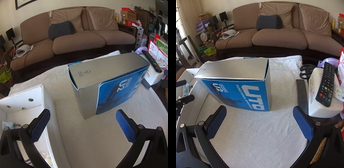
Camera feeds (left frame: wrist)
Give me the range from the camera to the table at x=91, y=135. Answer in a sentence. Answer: The camera sees the table at x=91, y=135 at a depth of 21.9 centimeters.
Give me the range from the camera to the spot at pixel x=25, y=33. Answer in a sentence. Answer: The camera sees the spot at pixel x=25, y=33 at a depth of 91.0 centimeters.
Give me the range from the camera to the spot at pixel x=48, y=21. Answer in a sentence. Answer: The camera sees the spot at pixel x=48, y=21 at a depth of 92.8 centimeters.
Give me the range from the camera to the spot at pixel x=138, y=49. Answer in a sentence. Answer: The camera sees the spot at pixel x=138, y=49 at a depth of 40.8 centimeters.
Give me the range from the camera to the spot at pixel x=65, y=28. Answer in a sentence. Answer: The camera sees the spot at pixel x=65, y=28 at a depth of 95.9 centimeters.
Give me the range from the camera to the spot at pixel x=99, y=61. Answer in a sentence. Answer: The camera sees the spot at pixel x=99, y=61 at a depth of 18.1 centimeters.
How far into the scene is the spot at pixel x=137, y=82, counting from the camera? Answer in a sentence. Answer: From where the picture was taken, the spot at pixel x=137, y=82 is about 20.2 centimeters away.
